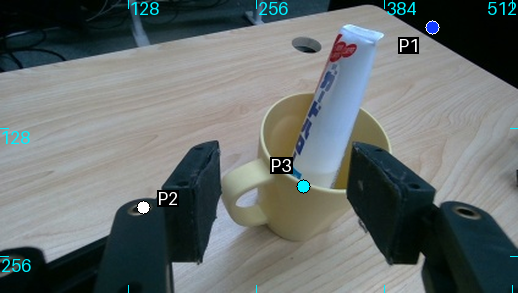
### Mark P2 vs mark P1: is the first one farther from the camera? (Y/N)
N.

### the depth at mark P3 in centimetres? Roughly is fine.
15

